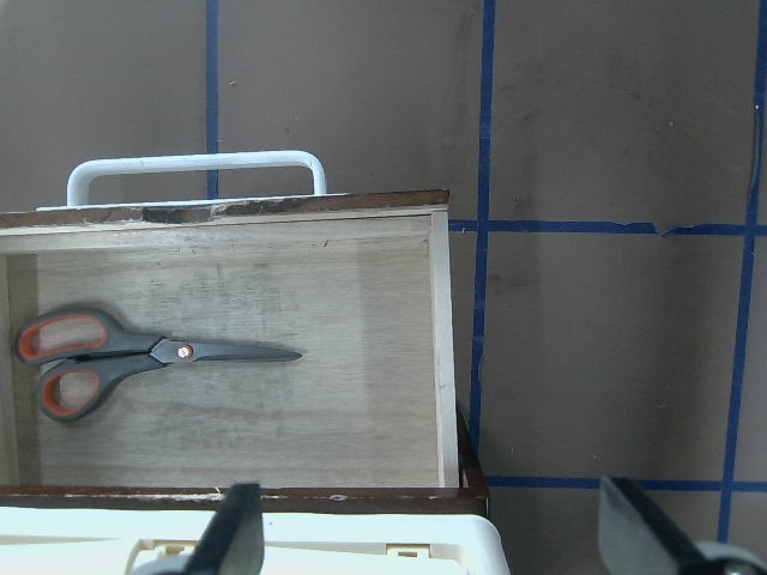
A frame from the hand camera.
Prompt: Is it a move to the right to line the TCP up with the scissors? Return a boolean.
Response: False

Prompt: The scissors: still ahead of the fingertips after they advance 16 centimetres in the direction they face? Return a boolean.
Response: True

